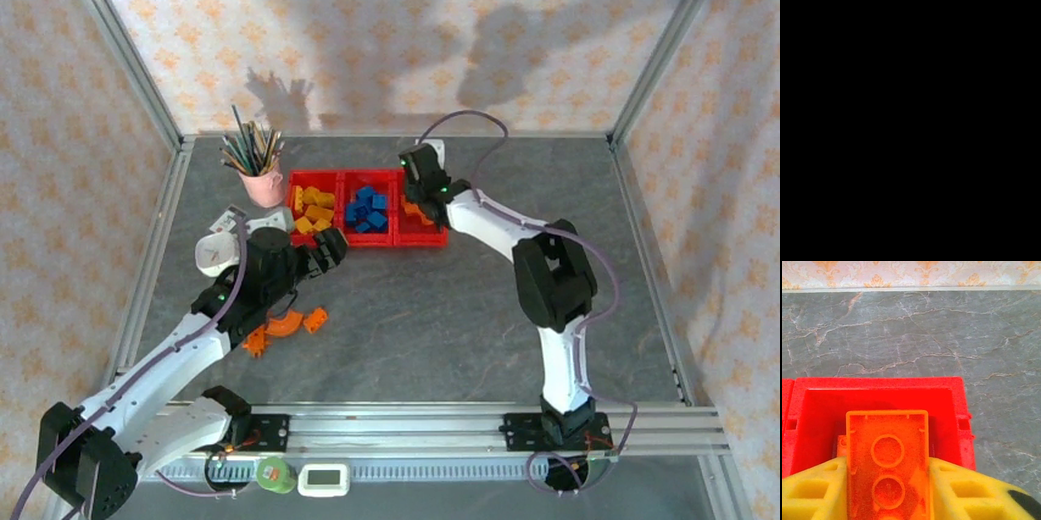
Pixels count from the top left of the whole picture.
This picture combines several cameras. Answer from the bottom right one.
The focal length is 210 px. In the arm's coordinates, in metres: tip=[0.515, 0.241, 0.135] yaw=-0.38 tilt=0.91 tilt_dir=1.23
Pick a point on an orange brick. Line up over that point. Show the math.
Orange brick: at (887, 455)
Going straight down, the gripper lands at: (890, 468)
Gap right in the image ≈ -0.001 m
Gap up in the image ≈ 0.004 m
Image right, in the arm's axes = (cos(yaw), sin(yaw)) = (cos(-0.38), sin(-0.38)) = (0.929, -0.371)
Image up, in the arm's axes = (-sin(yaw), cos(yaw)) = (0.371, 0.929)
Move = gap right × image right + gap up × image up = -0.001 × (0.929, -0.371) + 0.004 × (0.371, 0.929) = (0.001, 0.004) m
Target = tip + move = (0.515, 0.241) + (0.001, 0.004) = (0.516, 0.245) m
Distance to move = √(0.001² + 0.004²) = 0.004 m
Lined up to begin with (within 0.02 m)? 0.004 < 0.02, so yes
